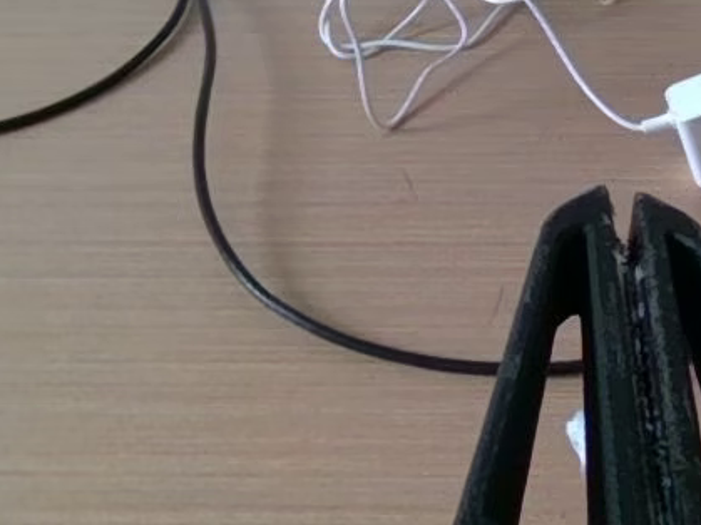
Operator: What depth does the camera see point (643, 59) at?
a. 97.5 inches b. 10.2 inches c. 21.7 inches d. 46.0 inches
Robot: c.
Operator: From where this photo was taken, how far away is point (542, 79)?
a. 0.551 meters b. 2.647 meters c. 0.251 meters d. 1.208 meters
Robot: a.
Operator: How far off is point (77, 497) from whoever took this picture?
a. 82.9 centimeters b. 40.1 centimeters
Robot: b.
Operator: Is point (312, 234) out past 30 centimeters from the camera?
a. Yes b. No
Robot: a.
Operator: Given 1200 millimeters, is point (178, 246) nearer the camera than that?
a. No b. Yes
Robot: b.
